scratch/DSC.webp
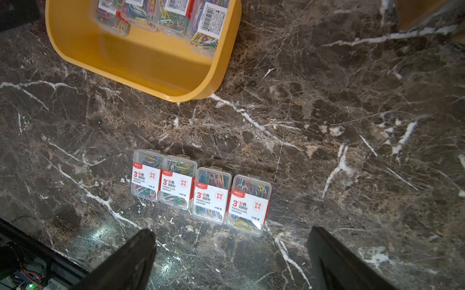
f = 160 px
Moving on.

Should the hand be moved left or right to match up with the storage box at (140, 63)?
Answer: Left
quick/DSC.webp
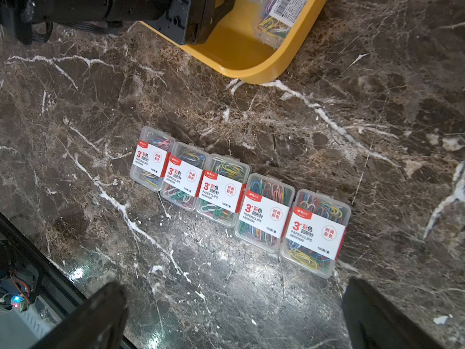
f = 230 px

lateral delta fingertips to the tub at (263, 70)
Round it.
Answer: 2 centimeters right
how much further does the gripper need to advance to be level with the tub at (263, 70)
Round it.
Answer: 15 centimeters
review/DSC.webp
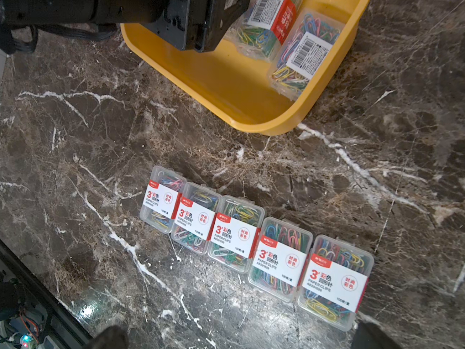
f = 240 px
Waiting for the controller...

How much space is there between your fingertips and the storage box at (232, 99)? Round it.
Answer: 25 centimeters
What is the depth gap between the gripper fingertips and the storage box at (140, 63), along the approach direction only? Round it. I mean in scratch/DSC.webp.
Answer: 22 centimeters
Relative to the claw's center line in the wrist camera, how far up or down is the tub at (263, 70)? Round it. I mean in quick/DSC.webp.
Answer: 6 centimeters up
